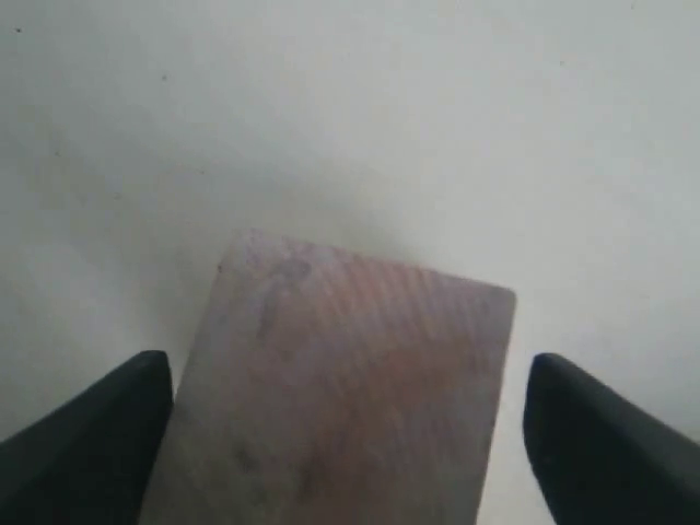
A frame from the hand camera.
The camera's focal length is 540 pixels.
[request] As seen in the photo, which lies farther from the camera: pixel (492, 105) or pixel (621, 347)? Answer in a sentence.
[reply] That's pixel (492, 105).
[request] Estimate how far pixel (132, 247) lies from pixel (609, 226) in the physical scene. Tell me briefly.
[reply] Just about 15.2 centimetres.
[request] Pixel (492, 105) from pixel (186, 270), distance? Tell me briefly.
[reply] Around 11.4 centimetres, point to point.
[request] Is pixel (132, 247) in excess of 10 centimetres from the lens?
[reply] Yes
